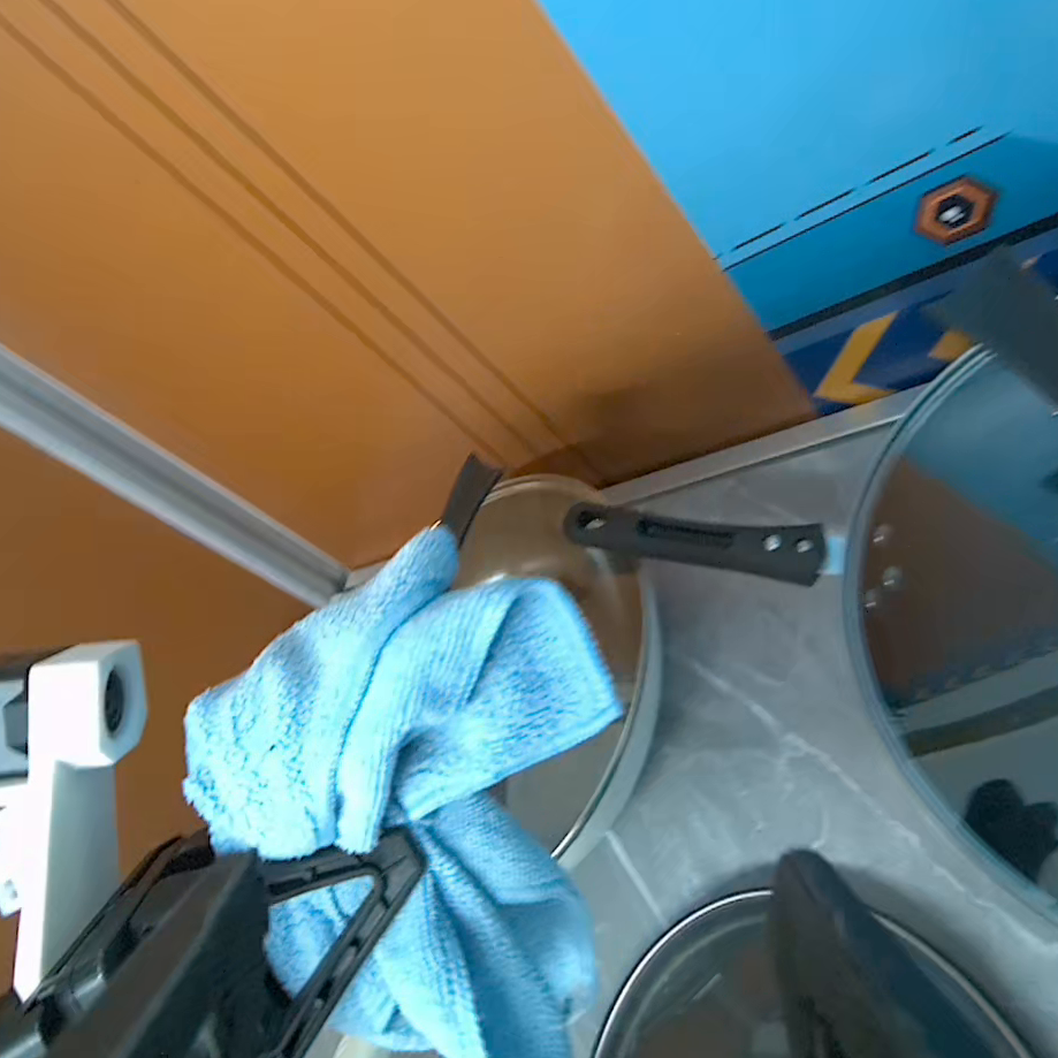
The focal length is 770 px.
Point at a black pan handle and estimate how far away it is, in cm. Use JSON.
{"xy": [782, 553], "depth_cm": 44.9}
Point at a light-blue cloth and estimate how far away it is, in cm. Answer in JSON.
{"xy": [428, 687], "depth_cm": 22.2}
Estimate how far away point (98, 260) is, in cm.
62.0
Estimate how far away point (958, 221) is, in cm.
47.3
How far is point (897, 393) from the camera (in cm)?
58.3
